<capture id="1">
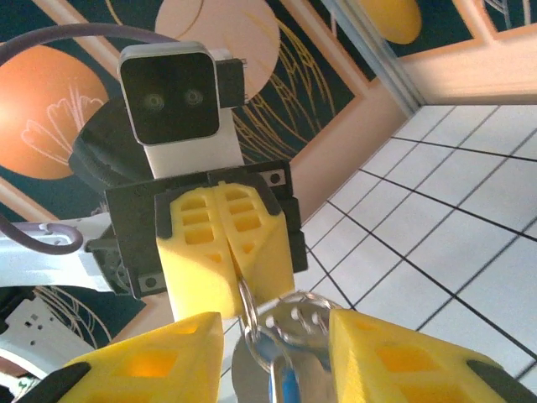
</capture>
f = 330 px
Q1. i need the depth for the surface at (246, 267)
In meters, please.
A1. 0.109 m.

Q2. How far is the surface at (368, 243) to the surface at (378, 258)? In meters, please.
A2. 0.044 m.

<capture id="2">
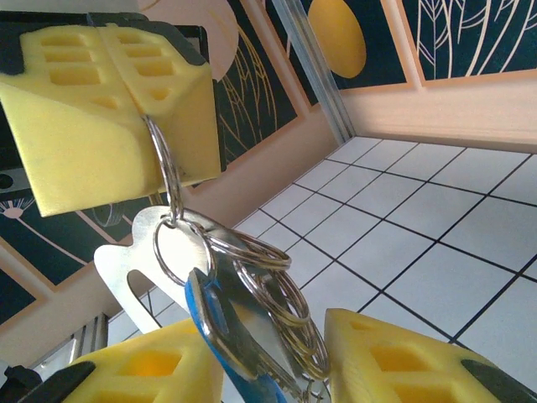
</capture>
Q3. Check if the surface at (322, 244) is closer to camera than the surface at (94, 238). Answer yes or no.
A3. Yes.

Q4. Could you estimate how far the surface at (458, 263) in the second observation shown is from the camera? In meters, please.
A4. 0.383 m.

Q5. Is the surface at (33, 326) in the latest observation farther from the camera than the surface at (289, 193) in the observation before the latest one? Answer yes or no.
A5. Yes.

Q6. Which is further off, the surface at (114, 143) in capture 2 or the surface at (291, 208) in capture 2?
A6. The surface at (291, 208) in capture 2.

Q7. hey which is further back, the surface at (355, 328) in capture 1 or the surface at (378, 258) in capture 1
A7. The surface at (378, 258) in capture 1.

